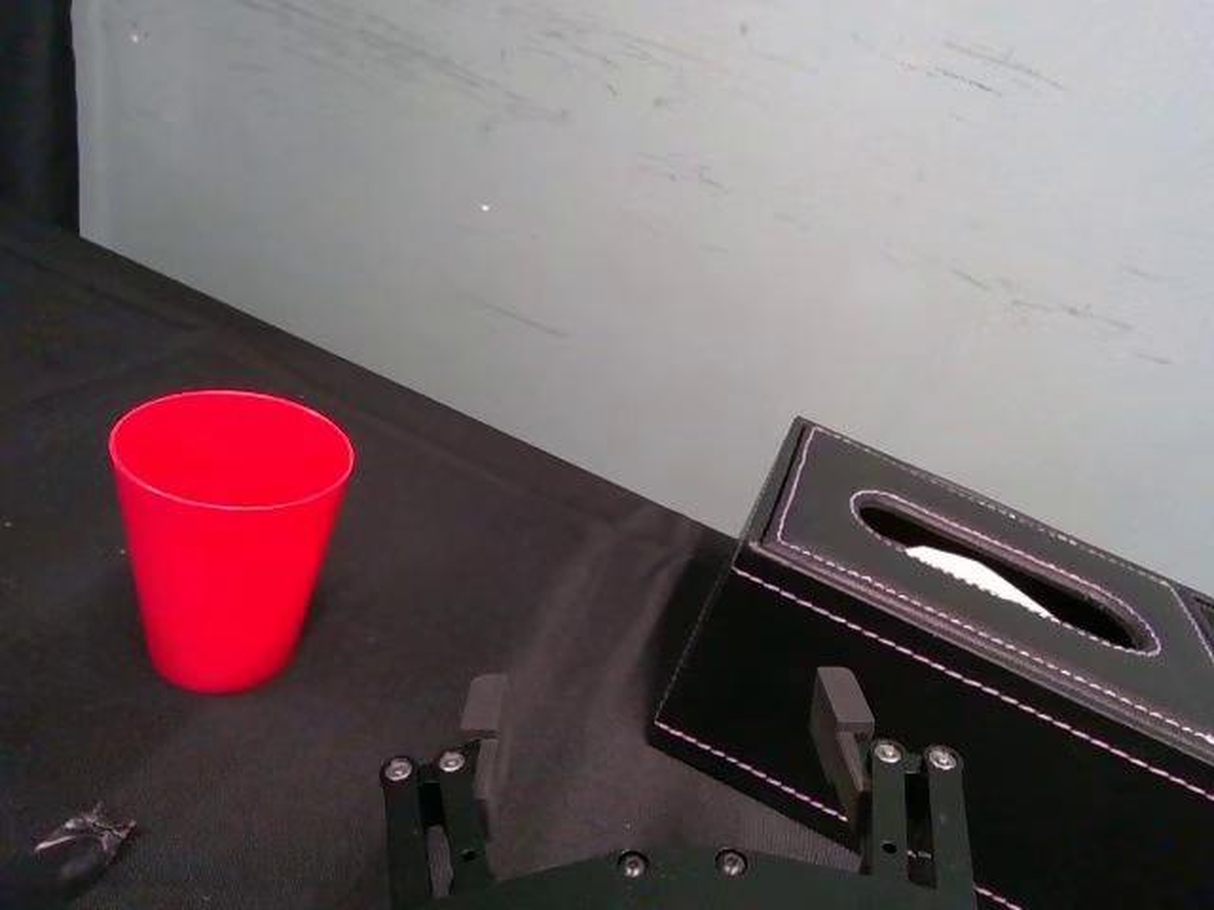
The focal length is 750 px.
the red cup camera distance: 195 millimeters
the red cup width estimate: 56 millimeters
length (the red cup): 94 millimeters
